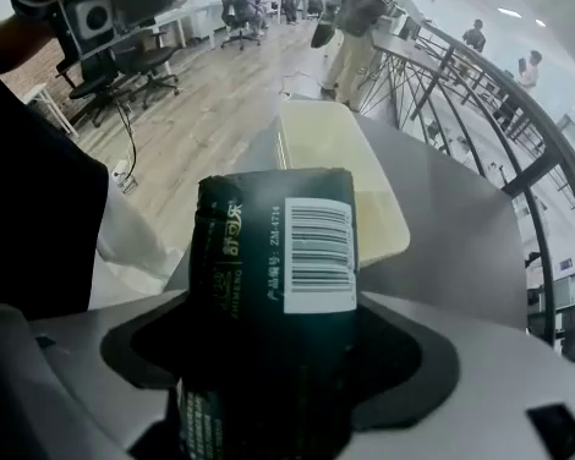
Now determine: the container at (323, 136) or the surface at (356, 49), which is farther from the camera?
A. the surface at (356, 49) B. the container at (323, 136)
A.
Which object has the greater depth, the dark packet at (272, 266) or the surface at (186, 67)?
A. the surface at (186, 67) B. the dark packet at (272, 266)
A.
Need the farther of the surface at (267, 64) and the surface at (200, 162) from the camera.
A. the surface at (200, 162) B. the surface at (267, 64)
B.
The surface at (339, 222) or the surface at (151, 64), farther from camera?
A. the surface at (151, 64) B. the surface at (339, 222)
A.
